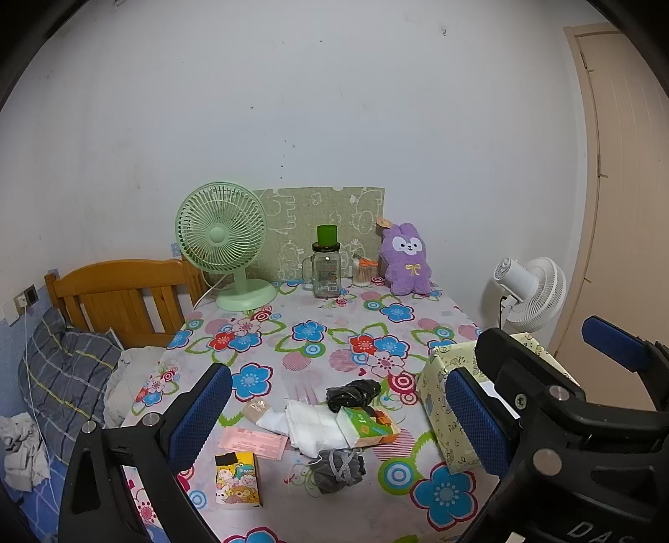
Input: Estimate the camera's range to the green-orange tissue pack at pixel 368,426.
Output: Around 10.5in.
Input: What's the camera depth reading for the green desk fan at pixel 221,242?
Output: Around 20.2in.
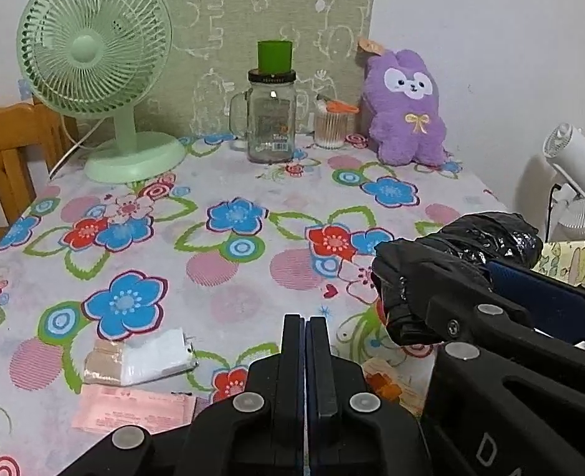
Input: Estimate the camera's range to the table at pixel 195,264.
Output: Around 15.1in.
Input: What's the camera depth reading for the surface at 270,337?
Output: Around 12.3in.
